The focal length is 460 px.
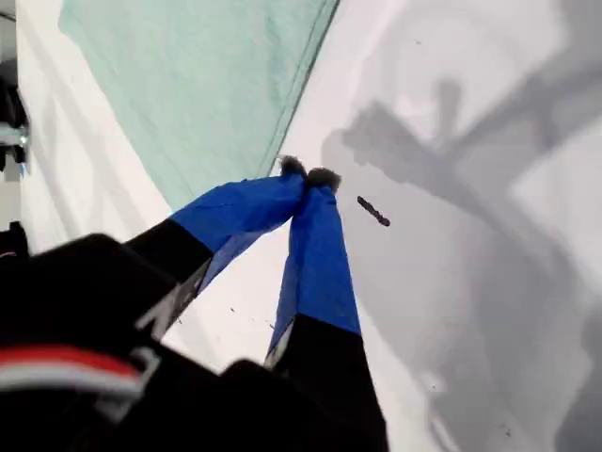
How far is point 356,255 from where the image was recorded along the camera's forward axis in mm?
203
